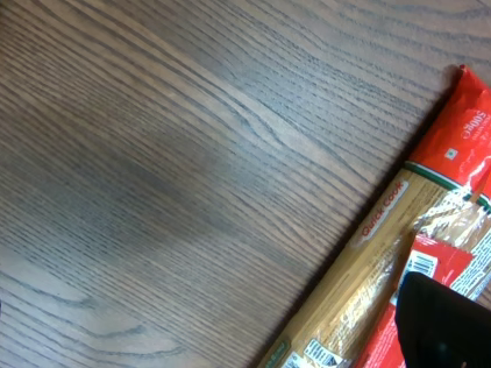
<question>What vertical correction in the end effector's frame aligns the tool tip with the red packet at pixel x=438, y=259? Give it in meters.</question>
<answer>The TCP, moving up or down in gripper coordinates to center on the red packet at pixel x=438, y=259, needs to go 0.068 meters down.</answer>
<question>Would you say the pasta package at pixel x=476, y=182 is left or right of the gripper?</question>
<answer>Looks like right.</answer>
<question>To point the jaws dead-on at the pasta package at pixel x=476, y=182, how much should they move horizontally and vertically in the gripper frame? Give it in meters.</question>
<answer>Move the gripper 0.159 meters to the right and 0.031 meters down.</answer>
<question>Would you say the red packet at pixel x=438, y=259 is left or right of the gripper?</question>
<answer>Looks like right.</answer>
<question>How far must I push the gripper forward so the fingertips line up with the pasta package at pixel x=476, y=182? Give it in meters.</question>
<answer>0.112 meters more.</answer>
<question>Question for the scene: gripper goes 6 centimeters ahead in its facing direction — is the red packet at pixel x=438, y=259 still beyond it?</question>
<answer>Yep.</answer>
